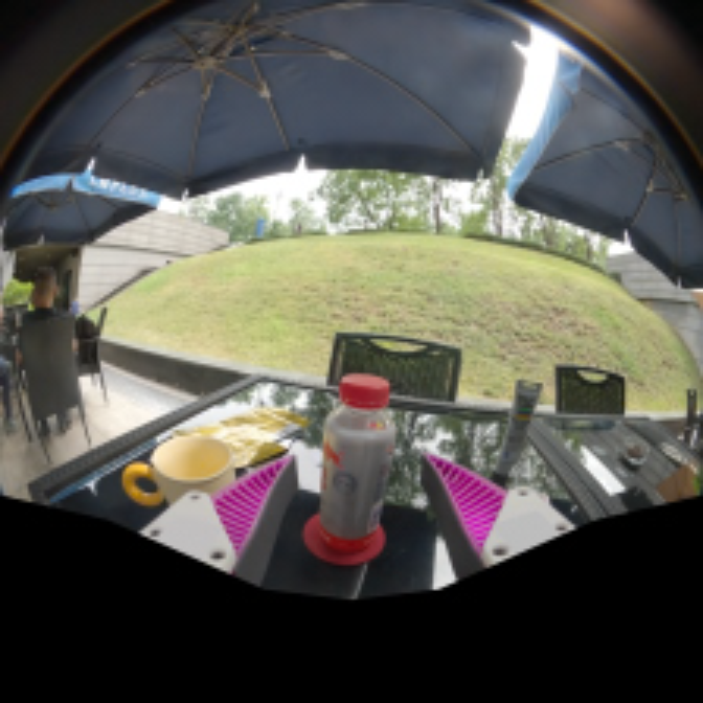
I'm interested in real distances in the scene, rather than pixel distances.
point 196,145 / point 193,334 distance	9 ft.
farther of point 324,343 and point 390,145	Point 324,343.
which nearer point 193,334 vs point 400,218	Point 193,334.
